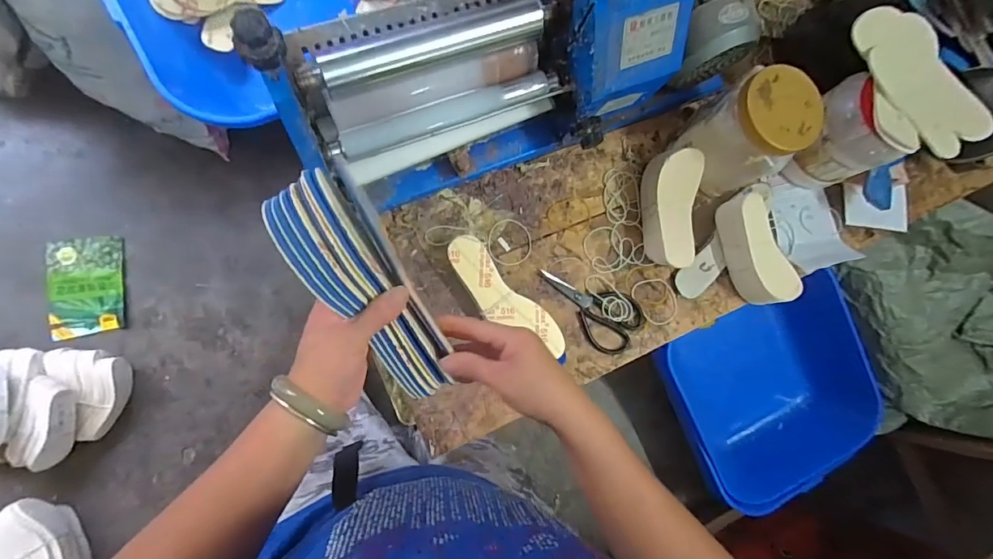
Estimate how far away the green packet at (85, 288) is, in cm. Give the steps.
Edge pixels: (86, 237), (86, 335)
True span parallel to the image plane ≈ 25.8 cm
Apparent span = 335 − 237 = 98 px
Focal length ≈ 450 px
Depth = focal length × true span / apparent span = 450 × 25.8 / 98 = 118.5 cm
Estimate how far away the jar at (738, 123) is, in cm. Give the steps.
Edge pixels: (699, 188), (820, 93)
True span parallel to the image plane ≈ 23.0 cm
Apparent span = √((820 − 699)² + (188 − 93)²) = 154 px
Depth = focal length × true span / apparent span = 450 × 23.0 / 154 = 67.2 cm
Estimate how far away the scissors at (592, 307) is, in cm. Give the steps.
Edge pixels: (544, 270), (607, 354)
True span parallel to the image plane ≈ 16.2 cm
Apparent span = √((607 − 544)² + (354 − 270)²) = 105 px
Depth = focal length × true span / apparent span = 450 × 16.2 / 105 = 69.4 cm
